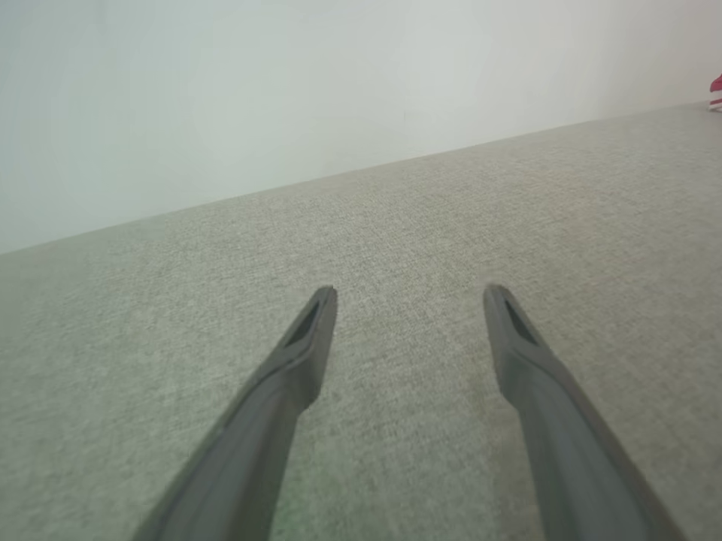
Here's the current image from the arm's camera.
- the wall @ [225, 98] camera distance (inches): 15.7
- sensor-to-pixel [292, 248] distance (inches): 7.3
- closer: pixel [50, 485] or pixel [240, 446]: pixel [240, 446]
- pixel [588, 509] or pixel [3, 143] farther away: pixel [3, 143]
